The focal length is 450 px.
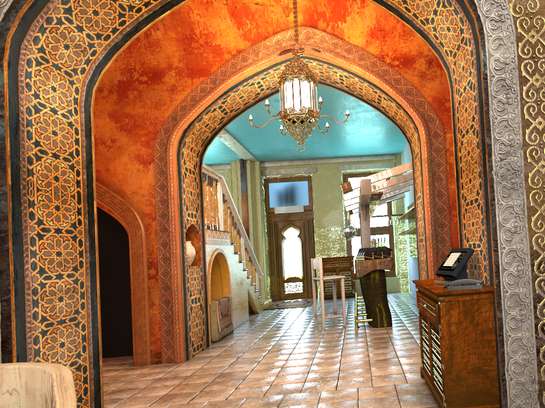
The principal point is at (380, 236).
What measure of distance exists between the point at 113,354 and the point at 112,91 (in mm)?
4029

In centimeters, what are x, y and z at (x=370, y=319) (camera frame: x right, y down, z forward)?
(-19, 153, 830)

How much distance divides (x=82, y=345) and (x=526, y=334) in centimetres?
387

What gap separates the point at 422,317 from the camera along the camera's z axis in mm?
4775

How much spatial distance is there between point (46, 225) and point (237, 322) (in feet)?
19.6

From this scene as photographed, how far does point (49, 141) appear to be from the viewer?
3.81m

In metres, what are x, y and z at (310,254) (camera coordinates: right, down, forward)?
(-2.26, 0.57, 14.46)

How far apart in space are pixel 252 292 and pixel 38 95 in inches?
299

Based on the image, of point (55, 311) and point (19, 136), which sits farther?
point (55, 311)

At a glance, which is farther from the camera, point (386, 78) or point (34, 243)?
point (386, 78)

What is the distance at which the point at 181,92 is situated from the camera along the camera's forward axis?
21.6 ft

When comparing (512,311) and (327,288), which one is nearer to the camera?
(512,311)

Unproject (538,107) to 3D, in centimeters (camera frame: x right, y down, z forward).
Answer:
(122, -102, 357)

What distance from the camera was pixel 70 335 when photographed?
3952mm

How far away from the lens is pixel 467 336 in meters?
3.56

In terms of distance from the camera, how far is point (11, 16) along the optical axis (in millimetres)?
3357

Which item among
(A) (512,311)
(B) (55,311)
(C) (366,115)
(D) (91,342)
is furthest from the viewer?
(C) (366,115)

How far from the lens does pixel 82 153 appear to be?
428 cm

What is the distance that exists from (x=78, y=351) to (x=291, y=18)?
497 centimetres

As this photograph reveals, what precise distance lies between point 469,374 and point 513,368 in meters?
0.35

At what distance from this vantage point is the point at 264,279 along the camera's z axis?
13876 millimetres

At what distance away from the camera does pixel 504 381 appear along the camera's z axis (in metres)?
3.48

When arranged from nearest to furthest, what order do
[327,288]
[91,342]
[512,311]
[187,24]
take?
[512,311]
[91,342]
[187,24]
[327,288]
